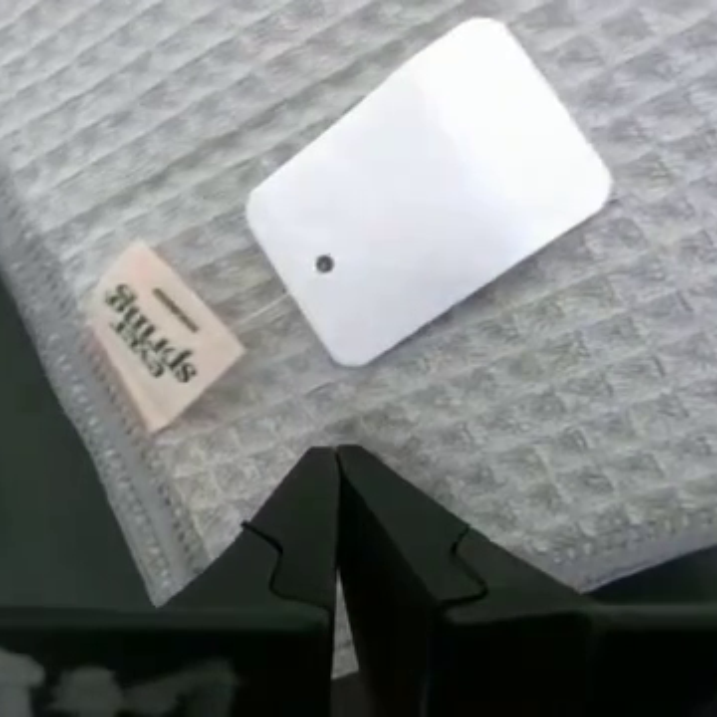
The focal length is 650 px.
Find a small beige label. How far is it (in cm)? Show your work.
Pixel: (160, 357)
Edge pixels: (98, 282), (201, 392)
Size in the image = √((201 - 98)² + (392 - 282)²) = 151 px
Real size ≈ 3.1 cm
Distance from the camera = focal length · real size / size in the image = 650 · 3.1 / 151 = 13.3 cm
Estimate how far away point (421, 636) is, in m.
0.062
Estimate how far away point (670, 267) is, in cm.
9.9
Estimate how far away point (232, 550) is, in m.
0.068
